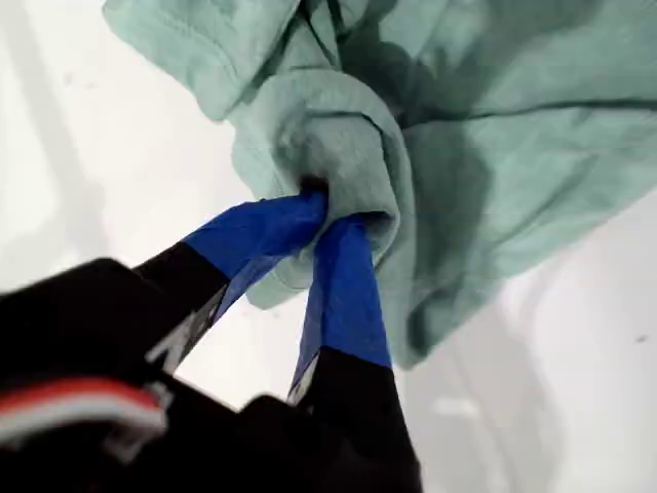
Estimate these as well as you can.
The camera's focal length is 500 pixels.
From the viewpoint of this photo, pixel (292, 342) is 12 inches away.
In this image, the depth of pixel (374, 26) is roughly 8 inches.
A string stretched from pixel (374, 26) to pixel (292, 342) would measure 7 inches.
